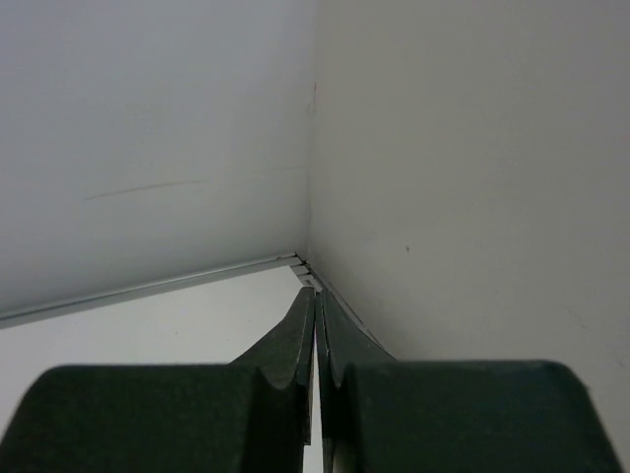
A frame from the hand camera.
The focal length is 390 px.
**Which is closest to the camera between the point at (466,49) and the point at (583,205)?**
point at (583,205)

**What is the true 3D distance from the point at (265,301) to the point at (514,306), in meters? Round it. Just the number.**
0.36

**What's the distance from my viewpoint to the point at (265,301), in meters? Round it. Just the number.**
0.61

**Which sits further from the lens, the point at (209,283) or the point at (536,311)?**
point at (209,283)

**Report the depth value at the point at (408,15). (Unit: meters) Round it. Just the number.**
0.43

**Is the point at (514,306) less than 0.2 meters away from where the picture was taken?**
No.

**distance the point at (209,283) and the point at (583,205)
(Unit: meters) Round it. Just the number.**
0.52

